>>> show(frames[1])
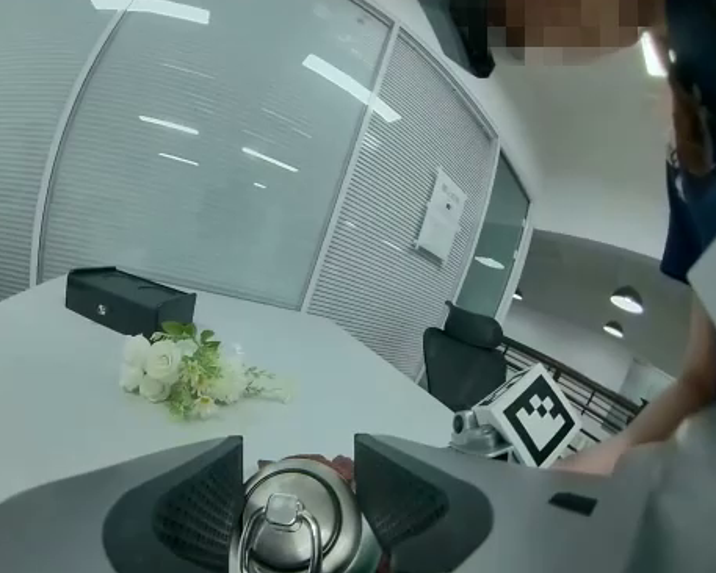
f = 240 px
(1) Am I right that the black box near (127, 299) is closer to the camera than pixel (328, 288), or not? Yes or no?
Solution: yes
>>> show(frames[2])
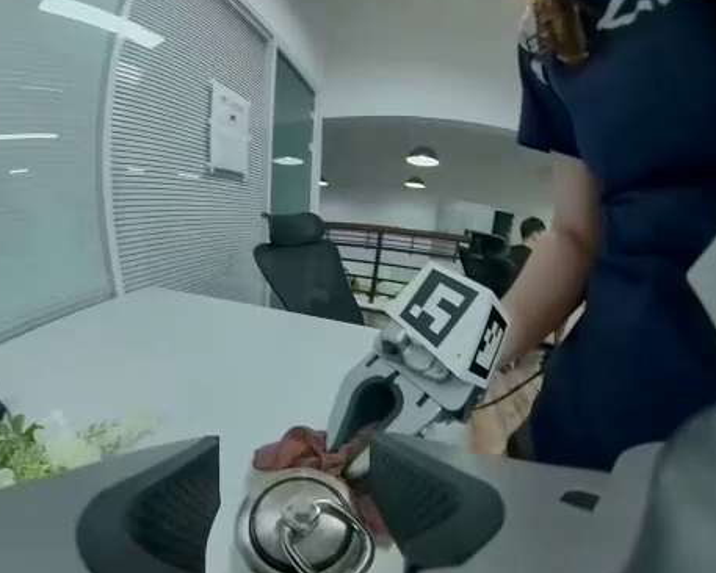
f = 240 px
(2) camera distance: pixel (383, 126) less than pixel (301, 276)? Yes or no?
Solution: no
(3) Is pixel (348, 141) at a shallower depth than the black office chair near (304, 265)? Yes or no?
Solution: no
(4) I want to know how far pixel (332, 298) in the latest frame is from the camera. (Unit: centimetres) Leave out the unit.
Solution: 104.5
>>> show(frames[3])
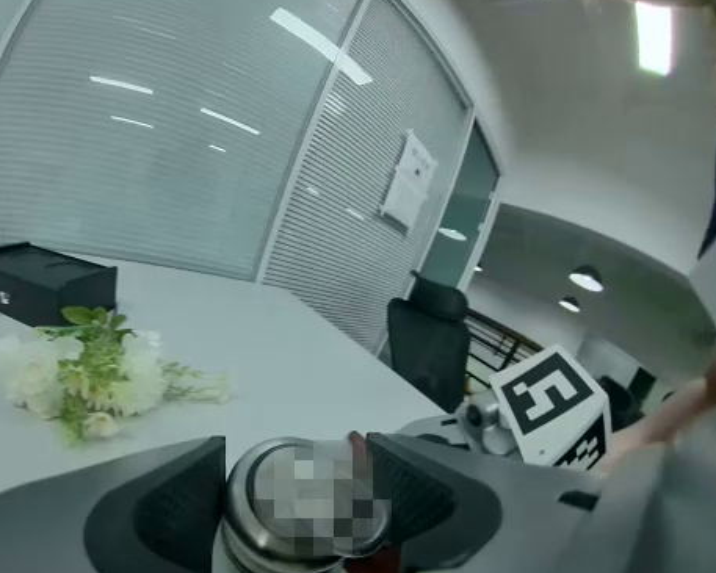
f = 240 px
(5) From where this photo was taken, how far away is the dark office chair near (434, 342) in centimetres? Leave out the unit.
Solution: 94.3
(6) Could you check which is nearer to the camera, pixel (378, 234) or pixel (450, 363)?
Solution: pixel (450, 363)
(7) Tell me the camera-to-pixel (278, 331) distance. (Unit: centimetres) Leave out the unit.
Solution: 51.0
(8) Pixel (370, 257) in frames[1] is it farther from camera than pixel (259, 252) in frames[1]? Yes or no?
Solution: yes
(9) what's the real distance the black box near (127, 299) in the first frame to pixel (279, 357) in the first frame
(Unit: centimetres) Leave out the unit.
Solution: 32.3
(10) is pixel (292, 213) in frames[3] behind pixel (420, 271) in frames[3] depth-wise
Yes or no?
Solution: no
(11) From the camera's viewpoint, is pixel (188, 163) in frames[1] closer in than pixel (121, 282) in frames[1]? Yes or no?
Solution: no
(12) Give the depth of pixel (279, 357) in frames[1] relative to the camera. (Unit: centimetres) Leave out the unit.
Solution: 47.1
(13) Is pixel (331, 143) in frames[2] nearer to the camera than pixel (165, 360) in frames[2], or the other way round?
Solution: pixel (165, 360) in frames[2]
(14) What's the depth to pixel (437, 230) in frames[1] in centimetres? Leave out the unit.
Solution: 142.9
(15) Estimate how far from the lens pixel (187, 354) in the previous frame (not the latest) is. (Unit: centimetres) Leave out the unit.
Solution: 33.7
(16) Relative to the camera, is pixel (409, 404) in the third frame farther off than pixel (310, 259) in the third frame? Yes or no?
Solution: no
